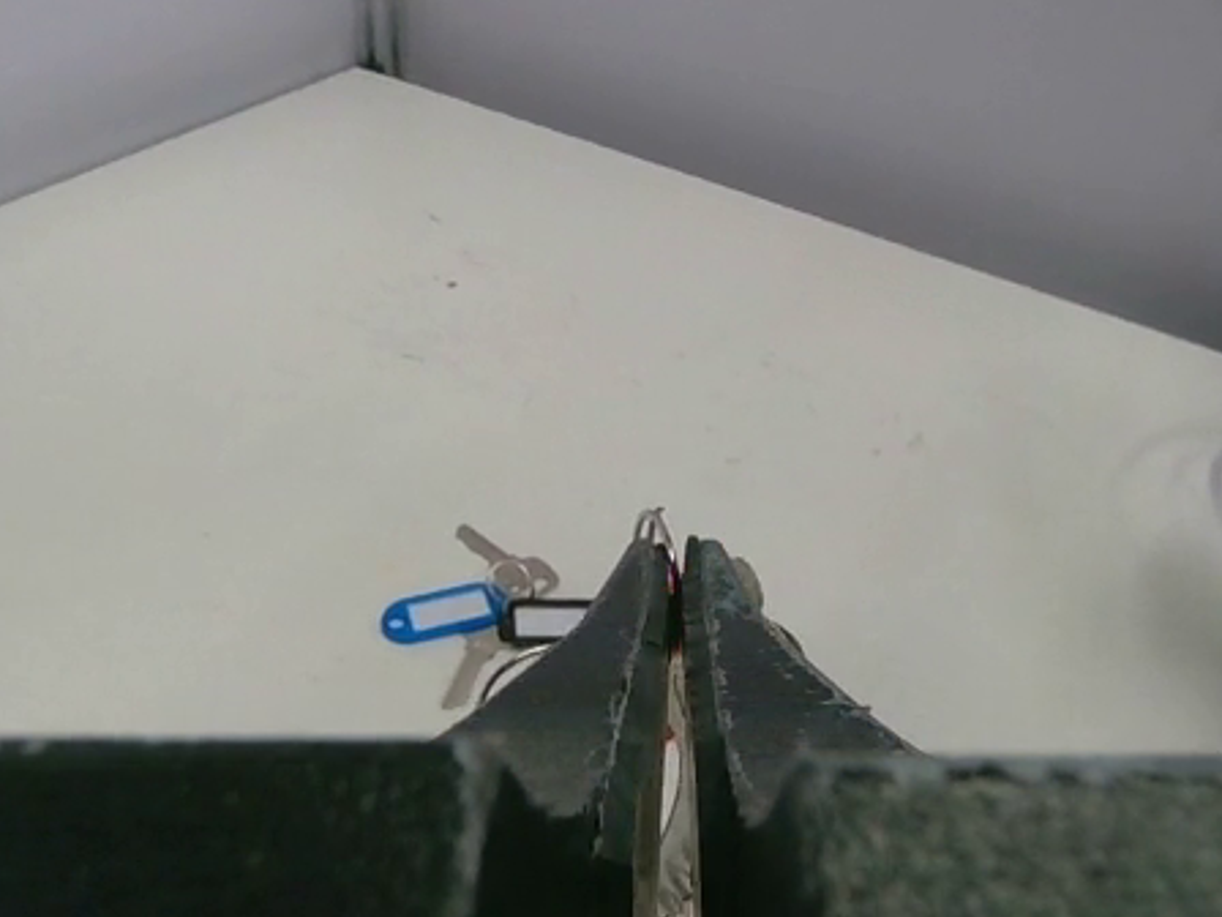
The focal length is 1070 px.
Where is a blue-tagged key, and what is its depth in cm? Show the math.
Position in the image: (454, 612)
Edges: (382, 628), (507, 599)
Apparent size = √((507 - 382)² + (628 - 599)²) = 128 px
True size ≈ 4.9 cm
Depth = focal length · true size / apparent size = 1070 · 4.9 / 128 = 41.0 cm
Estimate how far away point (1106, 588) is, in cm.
47.8
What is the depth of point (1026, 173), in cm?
70.6
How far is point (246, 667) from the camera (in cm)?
39.2
